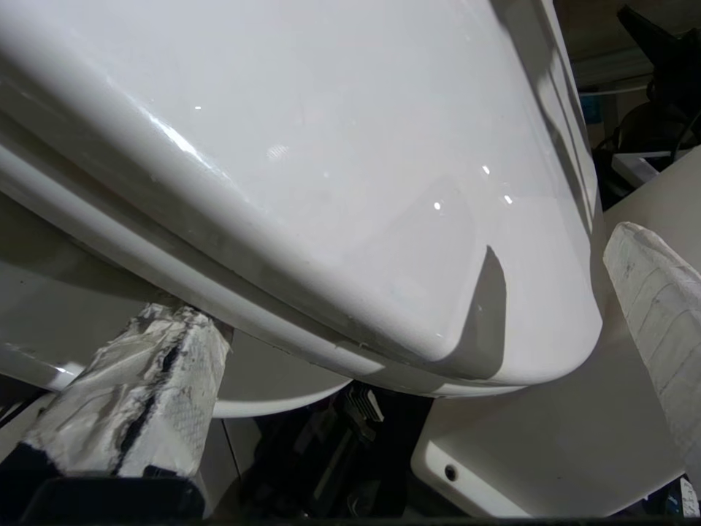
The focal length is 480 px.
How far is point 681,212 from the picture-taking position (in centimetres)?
26.0

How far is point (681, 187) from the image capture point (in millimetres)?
277

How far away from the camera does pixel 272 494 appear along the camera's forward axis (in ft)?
1.593

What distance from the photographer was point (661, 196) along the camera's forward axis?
0.288 metres

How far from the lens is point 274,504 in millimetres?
490

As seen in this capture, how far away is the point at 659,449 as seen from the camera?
27.1 cm

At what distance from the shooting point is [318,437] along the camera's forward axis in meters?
0.553

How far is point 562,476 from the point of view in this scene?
0.310 metres

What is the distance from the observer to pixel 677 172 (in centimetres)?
29.3

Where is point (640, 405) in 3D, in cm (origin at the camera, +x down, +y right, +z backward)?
(8.1, 16.6, -25.9)
